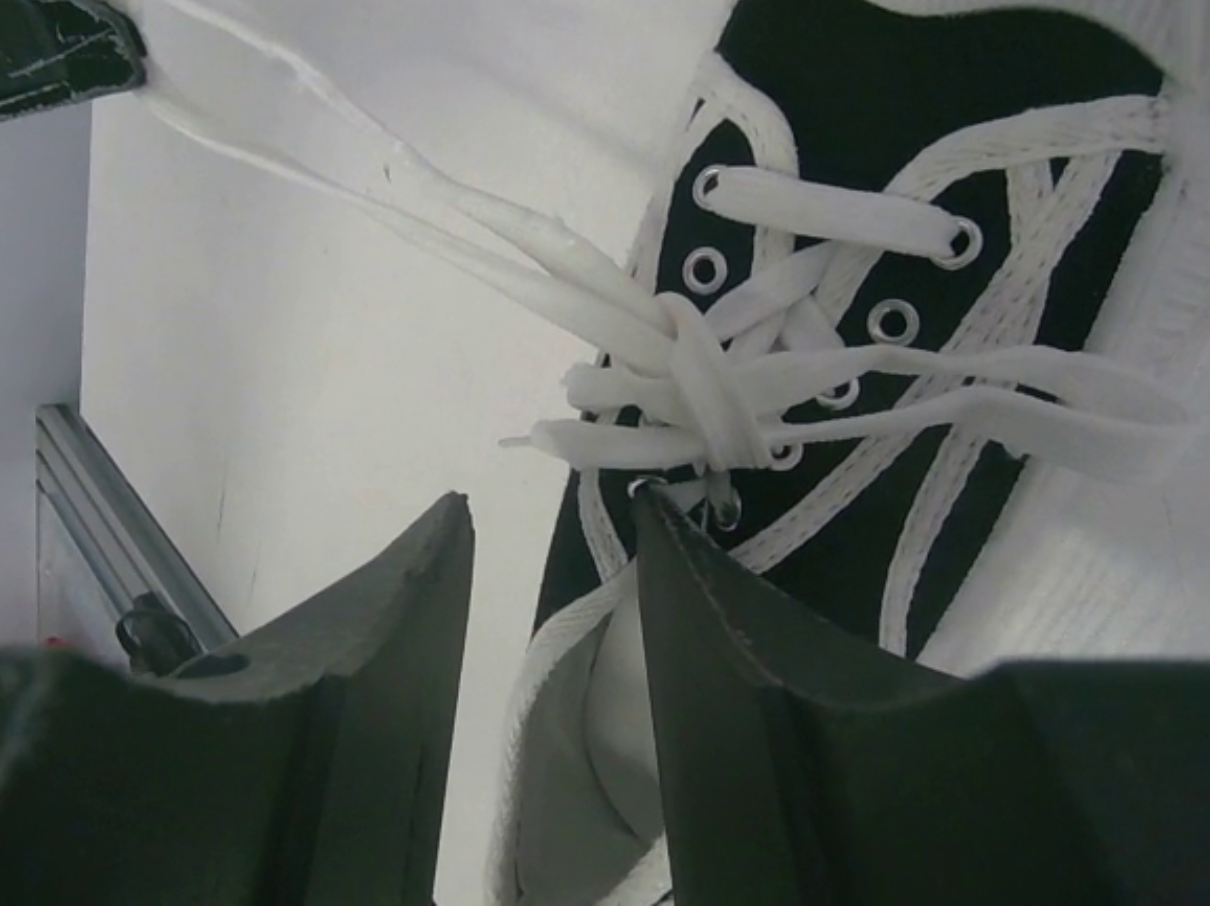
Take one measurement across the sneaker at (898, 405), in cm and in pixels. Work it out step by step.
True size ≈ 10.2 cm
Edge pixels: (570, 396), (1183, 413)
Size in the image = sqrt((1183 - 570)^2 + (413 - 396)^2) = 613 px
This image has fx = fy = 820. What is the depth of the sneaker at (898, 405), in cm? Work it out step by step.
Distance from the camera = focal length * true size / size in the image = 820 * 10.2 / 613 = 13.6 cm
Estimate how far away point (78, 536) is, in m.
0.59
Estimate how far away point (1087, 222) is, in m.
0.12
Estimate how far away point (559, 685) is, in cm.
16.6
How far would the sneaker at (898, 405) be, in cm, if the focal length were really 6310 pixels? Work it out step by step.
Distance from the camera = focal length * true size / size in the image = 6310 * 10.2 / 613 = 105.0 cm
